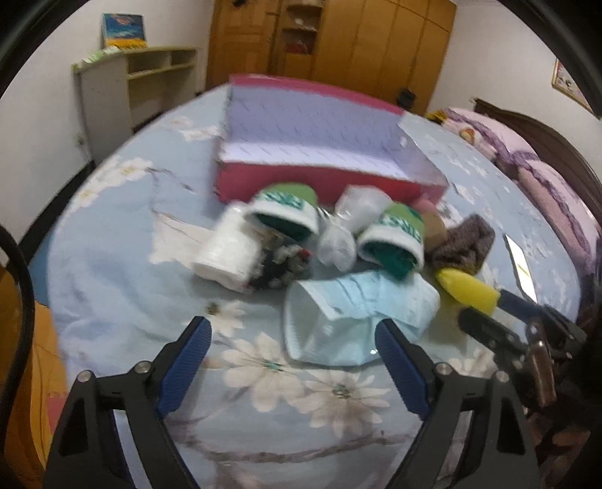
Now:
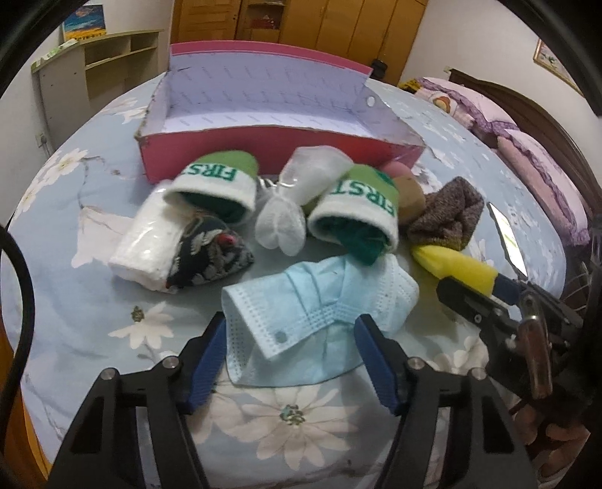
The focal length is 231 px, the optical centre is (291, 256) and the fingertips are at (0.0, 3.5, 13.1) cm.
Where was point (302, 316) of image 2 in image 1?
[352, 310]
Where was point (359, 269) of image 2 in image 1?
[392, 279]
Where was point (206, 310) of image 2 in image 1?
[277, 307]
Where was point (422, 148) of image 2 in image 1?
[446, 187]
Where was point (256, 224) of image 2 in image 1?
[319, 244]
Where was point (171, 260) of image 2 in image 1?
[251, 266]
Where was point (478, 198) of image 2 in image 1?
[489, 232]
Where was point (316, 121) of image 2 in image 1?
[358, 159]
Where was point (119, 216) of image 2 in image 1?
[193, 225]
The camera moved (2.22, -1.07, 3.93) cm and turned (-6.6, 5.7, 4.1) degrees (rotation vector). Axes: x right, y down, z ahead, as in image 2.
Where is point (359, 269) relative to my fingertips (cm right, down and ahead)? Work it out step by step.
Match in image 1: (392, 279)
Lens distortion: too large to triangulate
Estimated depth: about 12.8 cm
Right of the camera = (x - centre x) * depth / focal length = (359 - 291) * 12.8 / 231 = 3.8 cm
Down from the camera = (y - centre y) * depth / focal length = (269 - 256) * 12.8 / 231 = 0.7 cm
From the fingertips = (right, down, depth) - fingertips = (3.8, 0.7, 12.8) - (0.0, 3.5, 13.1) = (3.8, -2.8, -0.3) cm
Is that point where the fingertips would close? no
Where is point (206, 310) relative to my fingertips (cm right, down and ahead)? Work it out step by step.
Match in image 1: (277, 307)
Lens distortion: too large to triangulate
Estimated depth: about 11.9 cm
Right of the camera: about -4.7 cm
Down from the camera: about 3.0 cm
From the fingertips = (right, down, depth) - fingertips = (-4.7, 3.0, 11.9) - (0.0, 3.5, 13.1) = (-4.7, -0.5, -1.2) cm
Is that point where the fingertips would close? maybe
